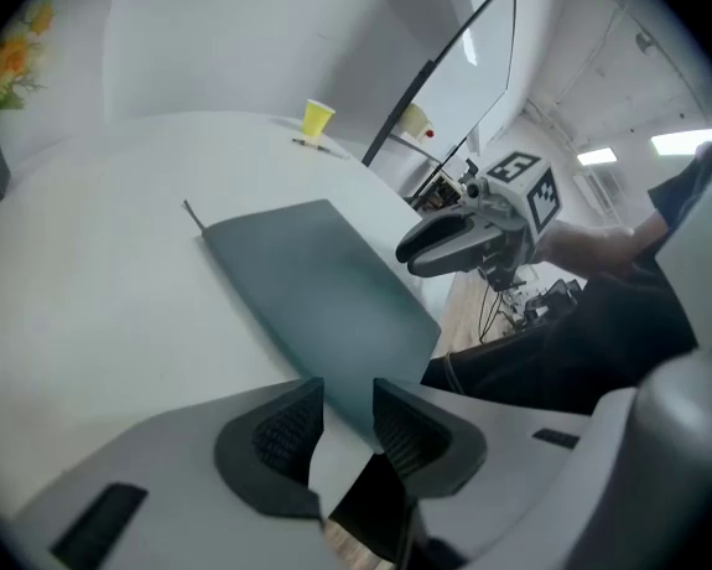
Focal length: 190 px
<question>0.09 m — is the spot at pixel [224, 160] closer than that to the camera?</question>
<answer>No.</answer>
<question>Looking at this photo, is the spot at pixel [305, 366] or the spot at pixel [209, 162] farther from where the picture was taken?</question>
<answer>spot at pixel [209, 162]</answer>
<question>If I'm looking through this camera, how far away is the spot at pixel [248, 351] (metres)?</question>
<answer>0.110</answer>
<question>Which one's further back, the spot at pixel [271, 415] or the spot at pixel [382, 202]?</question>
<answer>spot at pixel [382, 202]</answer>
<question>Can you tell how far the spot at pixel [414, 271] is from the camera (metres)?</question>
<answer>0.193</answer>
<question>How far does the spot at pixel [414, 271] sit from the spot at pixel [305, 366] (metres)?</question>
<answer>0.140</answer>
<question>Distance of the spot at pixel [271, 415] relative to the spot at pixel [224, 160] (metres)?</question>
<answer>0.300</answer>
